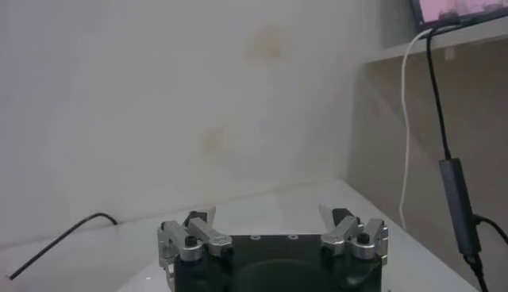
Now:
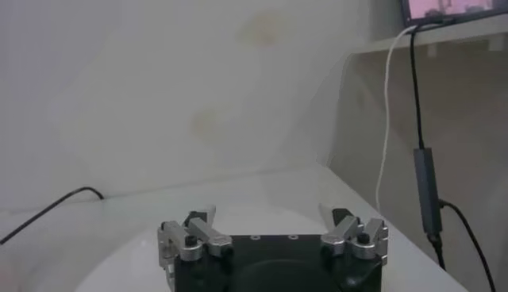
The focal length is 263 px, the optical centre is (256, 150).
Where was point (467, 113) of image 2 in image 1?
[496, 117]
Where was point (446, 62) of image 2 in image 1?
[467, 65]
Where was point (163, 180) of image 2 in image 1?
[175, 203]
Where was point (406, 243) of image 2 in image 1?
[441, 269]
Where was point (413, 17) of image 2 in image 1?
[426, 20]
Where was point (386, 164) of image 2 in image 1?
[410, 177]
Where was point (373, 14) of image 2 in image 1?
[383, 22]
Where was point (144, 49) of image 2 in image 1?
[153, 73]
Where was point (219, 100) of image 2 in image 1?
[229, 119]
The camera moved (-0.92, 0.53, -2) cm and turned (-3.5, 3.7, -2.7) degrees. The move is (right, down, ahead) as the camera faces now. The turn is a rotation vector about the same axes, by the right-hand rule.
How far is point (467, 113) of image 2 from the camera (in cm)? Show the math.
Same point in image 1: (496, 117)
Lens distortion: small
Corrected for the turn = (496, 117) rotated by (3.5, -3.7, 2.7) degrees = (470, 113)
Shift in x = 470 - 467 = 3 px, too small to triangulate
Depth by eye ~ 65.3 cm
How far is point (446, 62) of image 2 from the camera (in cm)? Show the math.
Same point in image 1: (467, 65)
Lens distortion: small
Corrected for the turn = (467, 65) rotated by (3.5, -3.7, 2.7) degrees = (448, 61)
Shift in x = 448 - 446 = 2 px, too small to triangulate
Depth by eye ~ 61.5 cm
